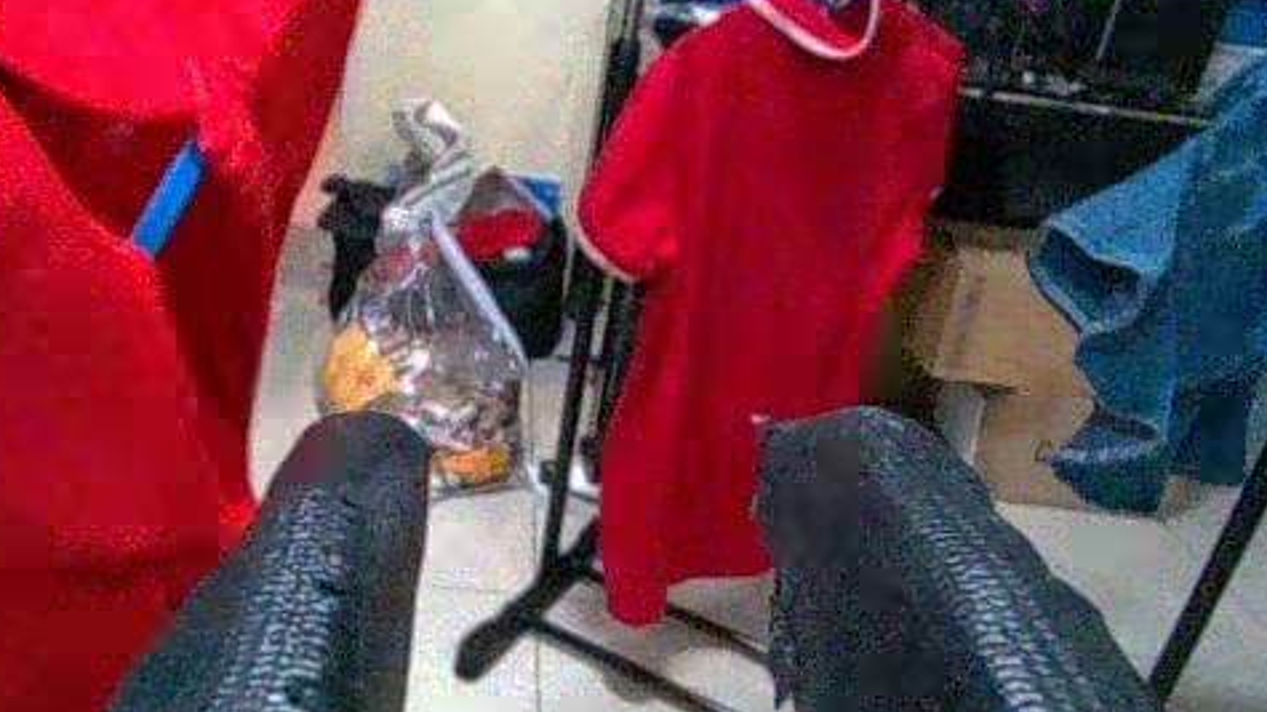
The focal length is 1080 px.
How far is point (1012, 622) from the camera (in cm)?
6.6
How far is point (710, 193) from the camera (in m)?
1.029
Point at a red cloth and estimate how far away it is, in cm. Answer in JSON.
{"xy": [750, 209], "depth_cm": 105.2}
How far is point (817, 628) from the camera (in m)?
0.086
